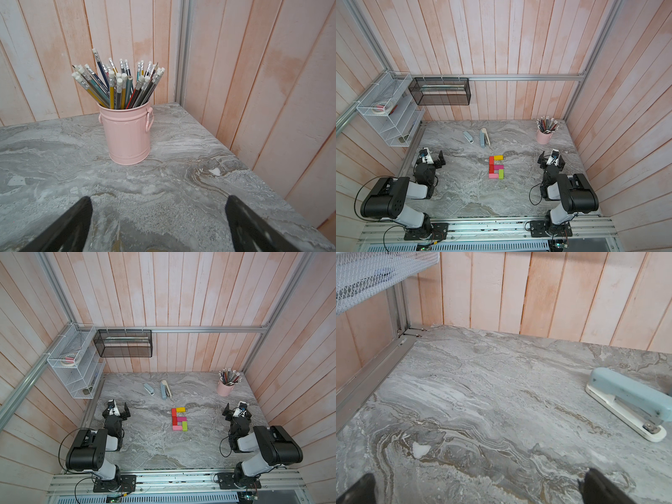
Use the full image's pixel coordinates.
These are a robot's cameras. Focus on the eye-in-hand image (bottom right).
estimated width of the small blue stapler at column 633, row 401 (cm)	5.1
the small blue stapler at column 633, row 401 camera range (cm)	25.9
